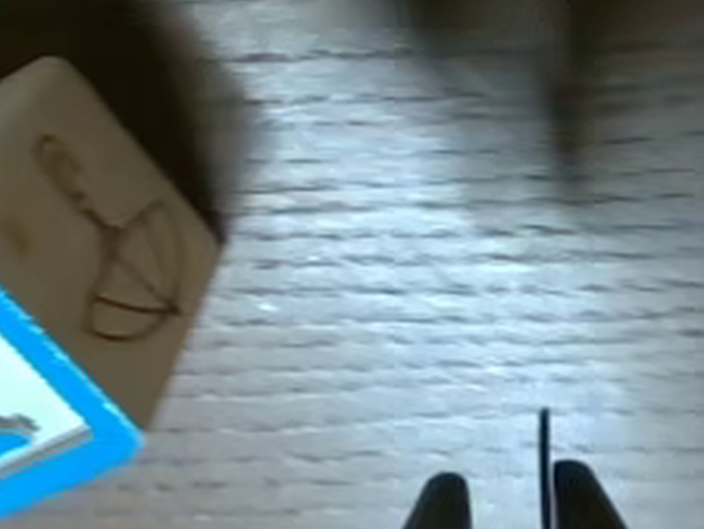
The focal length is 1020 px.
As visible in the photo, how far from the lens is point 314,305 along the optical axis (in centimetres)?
12.3

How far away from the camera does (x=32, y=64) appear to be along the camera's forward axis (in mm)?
109

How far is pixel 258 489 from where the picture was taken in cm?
14.2

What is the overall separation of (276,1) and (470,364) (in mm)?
50

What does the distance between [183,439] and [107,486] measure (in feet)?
0.050

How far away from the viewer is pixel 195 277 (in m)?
0.114

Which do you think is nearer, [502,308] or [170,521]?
[502,308]

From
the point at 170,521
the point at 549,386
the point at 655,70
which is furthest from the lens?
the point at 170,521

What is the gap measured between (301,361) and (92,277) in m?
0.036

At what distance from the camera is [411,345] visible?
0.408 ft

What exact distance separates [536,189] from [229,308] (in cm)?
4.0

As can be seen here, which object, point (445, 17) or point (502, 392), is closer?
point (445, 17)

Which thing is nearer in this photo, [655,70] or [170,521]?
[655,70]

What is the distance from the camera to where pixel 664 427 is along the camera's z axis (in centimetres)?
12.6

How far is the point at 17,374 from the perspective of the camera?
0.093 metres

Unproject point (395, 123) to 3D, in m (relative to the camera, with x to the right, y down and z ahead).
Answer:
(0.005, -0.015, 0.108)

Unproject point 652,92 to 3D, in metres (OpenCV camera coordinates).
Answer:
(0.031, -0.018, 0.102)

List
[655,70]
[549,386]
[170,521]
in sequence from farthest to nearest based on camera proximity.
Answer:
[170,521] → [549,386] → [655,70]

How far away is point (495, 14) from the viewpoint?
0.100m

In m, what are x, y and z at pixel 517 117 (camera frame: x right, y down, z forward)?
(0.018, -0.016, 0.106)

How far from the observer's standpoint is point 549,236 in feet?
0.371

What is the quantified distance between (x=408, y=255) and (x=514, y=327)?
0.63 inches
